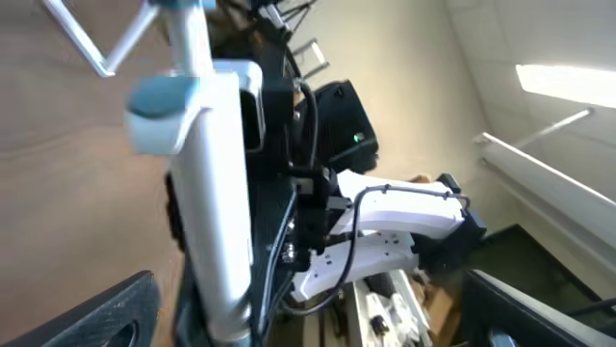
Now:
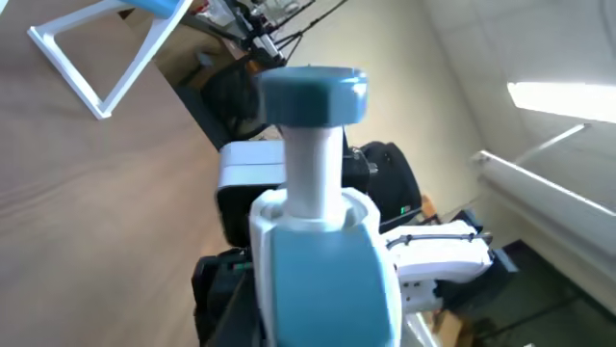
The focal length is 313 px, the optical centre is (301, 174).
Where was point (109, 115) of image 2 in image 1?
[112, 73]
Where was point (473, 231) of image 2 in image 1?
[449, 191]
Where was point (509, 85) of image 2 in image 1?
[517, 67]
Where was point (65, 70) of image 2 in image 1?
[68, 28]
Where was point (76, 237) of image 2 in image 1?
[80, 184]
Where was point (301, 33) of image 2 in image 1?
[308, 4]
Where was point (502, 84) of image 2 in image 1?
[510, 67]
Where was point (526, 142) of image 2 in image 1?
[530, 128]
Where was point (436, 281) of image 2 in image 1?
[413, 238]
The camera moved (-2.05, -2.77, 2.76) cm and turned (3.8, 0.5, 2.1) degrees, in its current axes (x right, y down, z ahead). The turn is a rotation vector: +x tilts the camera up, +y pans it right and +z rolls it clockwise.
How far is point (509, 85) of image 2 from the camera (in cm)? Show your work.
Same point in image 1: (517, 67)
Lens distortion: small
Without the rotation = (517, 67) rotated by (-3.8, -0.5, -2.1) degrees = (505, 83)
Shift in x = 505 - 509 = -4 px, too small to triangulate
Estimated depth ≈ 309.6 cm
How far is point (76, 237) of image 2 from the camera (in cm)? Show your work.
Same point in image 1: (80, 184)
Lens distortion: small
Without the rotation = (80, 184) rotated by (-3.8, -0.5, -2.1) degrees = (76, 213)
Shift in y = 213 - 237 = -24 px
Pixels from centre = 213 - 174 = 39 px
Depth = (focal length * move down - pixels from centre * move ahead) / shift = (313 * (-2.77) - 39 * 2.76) / (-24) = (-867.01 - 107.64) / (-24) = -974.65 / (-24) = 40.6 cm
